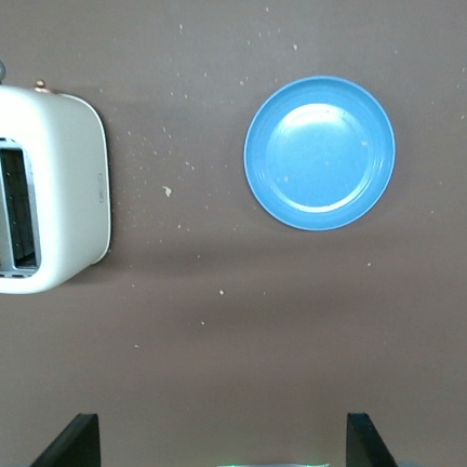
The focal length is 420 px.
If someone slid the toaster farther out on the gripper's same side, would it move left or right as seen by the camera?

left

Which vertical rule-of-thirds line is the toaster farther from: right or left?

right

